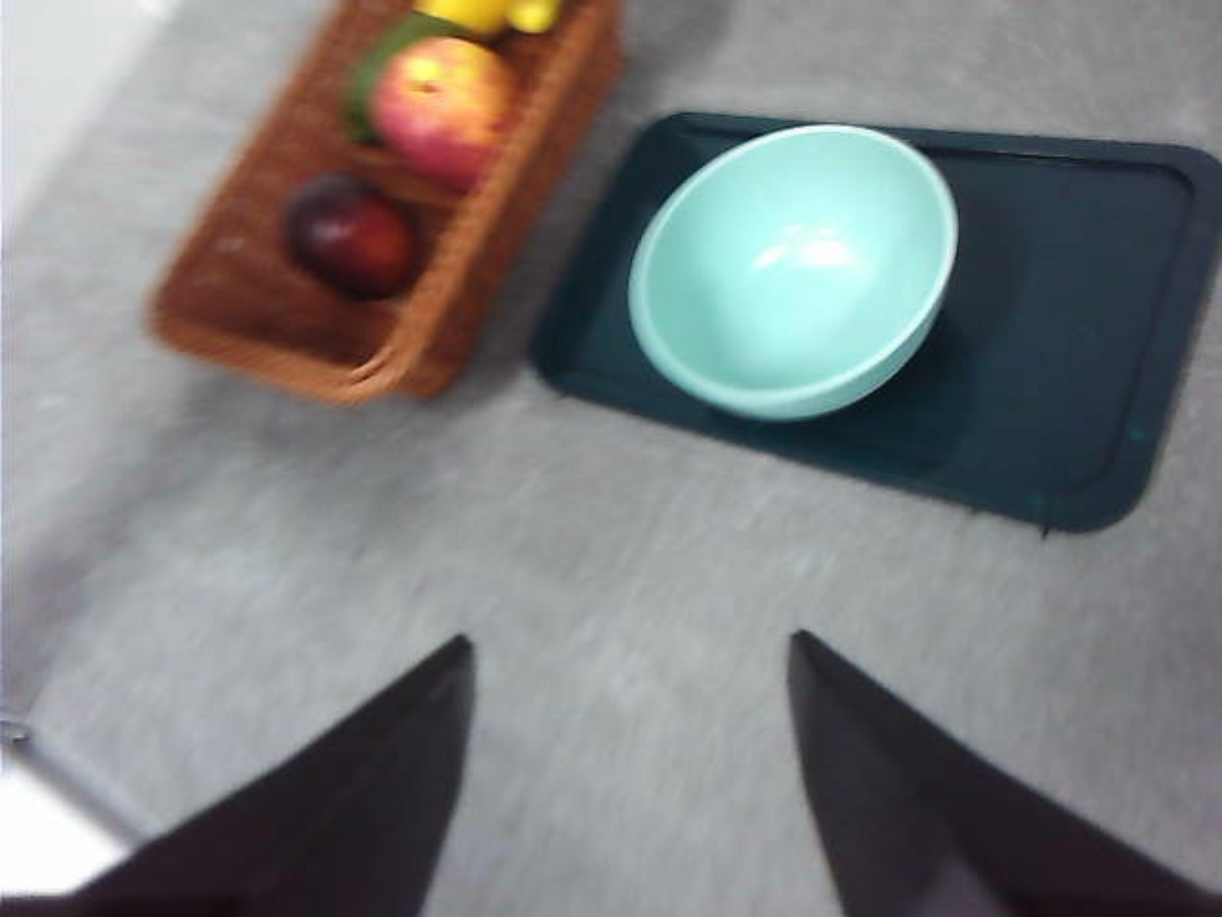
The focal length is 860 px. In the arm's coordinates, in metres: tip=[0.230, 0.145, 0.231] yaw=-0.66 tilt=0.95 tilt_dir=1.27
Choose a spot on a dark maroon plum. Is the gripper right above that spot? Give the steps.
Dark maroon plum: at (354, 237)
Going straight down, the gripper lands at: (891, 815)
Error right in the picture ≈ -0.213 m
Error up in the picture ≈ 0.266 m
Picture right, in the arm's axes = (cos(yaw), sin(yaw)) = (cos(-0.66), sin(-0.66)) = (0.790, -0.613)
Picture up, in the arm's axes = (-sin(yaw), cos(yaw)) = (0.613, 0.790)
Move = error right × picture right + error up × picture up = -0.213 × (0.790, -0.613) + 0.266 × (0.613, 0.790) = (-0.005, 0.341) m
Target = tip + move = (0.230, 0.145) + (-0.005, 0.341) = (0.225, 0.486) m
Distance to move = √((-0.005)² + 0.341²) = 0.341 m
Lined up (within 0.02 m)? 0.341 ≥ 0.02, so no
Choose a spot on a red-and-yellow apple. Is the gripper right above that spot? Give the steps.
Red-and-yellow apple: at (442, 106)
Going straight down, the gripper lands at: (891, 815)
Error right in the picture ≈ -0.159 m
Error up in the picture ≈ 0.320 m
Picture right, in the arm's axes = (cos(yaw), sin(yaw)) = (cos(-0.66), sin(-0.66)) = (0.790, -0.613)
Picture up, in the arm's axes = (-sin(yaw), cos(yaw)) = (0.613, 0.790)
Move = error right × picture right + error up × picture up = -0.159 × (0.790, -0.613) + 0.320 × (0.613, 0.790) = (0.071, 0.350) m
Target = tip + move = (0.230, 0.145) + (0.071, 0.350) = (0.301, 0.495) m
Distance to move = √(0.071² + 0.350²) = 0.357 m
Lined up (within 0.02 m)? 0.357 ≥ 0.02, so no
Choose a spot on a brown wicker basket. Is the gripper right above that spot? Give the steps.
Brown wicker basket: at (270, 325)
Going straight down, the gripper lands at: (891, 815)
Error right in the picture ≈ -0.310 m
Error up in the picture ≈ 0.269 m
Picture right, in the arm's axes = (cos(yaw), sin(yaw)) = (cos(-0.66), sin(-0.66)) = (0.790, -0.613)
Picture up, in the arm's axes = (-sin(yaw), cos(yaw)) = (0.613, 0.790)
Move = error right × picture right + error up × picture up = -0.310 × (0.790, -0.613) + 0.269 × (0.613, 0.790) = (-0.080, 0.403) m
Target = tip + move = (0.230, 0.145) + (-0.080, 0.403) = (0.150, 0.548) m
Distance to move = √((-0.080)² + 0.403²) = 0.411 m
Lined up (within 0.02 m)? 0.411 ≥ 0.02, so no
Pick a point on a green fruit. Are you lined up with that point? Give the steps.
Green fruit: at (380, 58)
Going straight down, the gripper lands at: (891, 815)
Error right in the picture ≈ -0.202 m
Error up in the picture ≈ 0.373 m
Picture right, in the arm's axes = (cos(yaw), sin(yaw)) = (cos(-0.66), sin(-0.66)) = (0.790, -0.613)
Picture up, in the arm's axes = (-sin(yaw), cos(yaw)) = (0.613, 0.790)
Move = error right × picture right + error up × picture up = -0.202 × (0.790, -0.613) + 0.373 × (0.613, 0.790) = (0.069, 0.418) m
Target = tip + move = (0.230, 0.145) + (0.069, 0.418) = (0.299, 0.563) m
Distance to move = √(0.069² + 0.418²) = 0.424 m
Lined up (within 0.02 m)? 0.424 ≥ 0.02, so no
